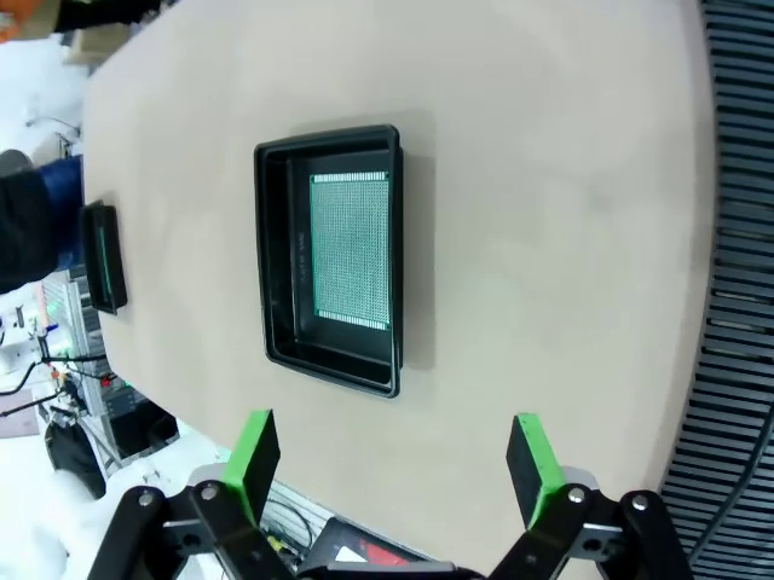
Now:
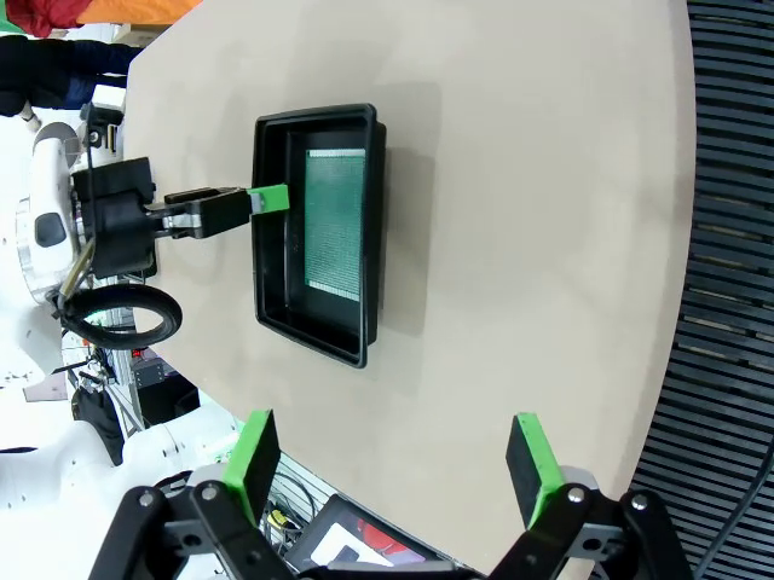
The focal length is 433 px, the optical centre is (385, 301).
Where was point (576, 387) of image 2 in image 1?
[601, 395]
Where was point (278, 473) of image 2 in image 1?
[273, 496]
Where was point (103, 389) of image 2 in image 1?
[75, 422]
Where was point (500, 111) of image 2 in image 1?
[512, 123]
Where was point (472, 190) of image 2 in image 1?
[485, 204]
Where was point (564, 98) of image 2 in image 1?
[578, 109]
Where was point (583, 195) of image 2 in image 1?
[602, 206]
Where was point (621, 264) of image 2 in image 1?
[641, 272]
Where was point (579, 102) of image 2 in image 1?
[595, 112]
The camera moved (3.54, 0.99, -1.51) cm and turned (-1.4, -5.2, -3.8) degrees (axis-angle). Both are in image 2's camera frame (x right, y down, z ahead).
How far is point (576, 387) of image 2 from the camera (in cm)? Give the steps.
In image 1: (601, 395)
Lens distortion: too large to triangulate
Depth by eye ≈ 25.5 cm
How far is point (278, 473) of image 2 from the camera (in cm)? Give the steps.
In image 1: (273, 496)
Lens distortion: too large to triangulate
Depth by eye ≈ 81.5 cm
